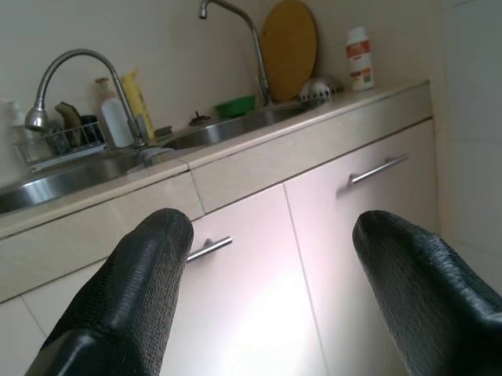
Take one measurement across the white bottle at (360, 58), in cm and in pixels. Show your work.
Real span ~ 5.0 cm
Edge pixels: (348, 60), (371, 57)
Apparent span = sqrt((371 - 348)**2 + (60 - 57)**2) = 23 px
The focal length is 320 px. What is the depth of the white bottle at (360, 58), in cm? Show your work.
Distance from the camera = focal length * real span / apparent span = 320 * 5.0 / 23 = 69.6 cm
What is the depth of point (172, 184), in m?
0.438
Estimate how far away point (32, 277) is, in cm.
37.7
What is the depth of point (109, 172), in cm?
81.3
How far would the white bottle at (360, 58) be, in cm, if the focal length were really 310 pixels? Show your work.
Distance from the camera = focal length * real span / apparent span = 310 * 5.0 / 23 = 67.4 cm
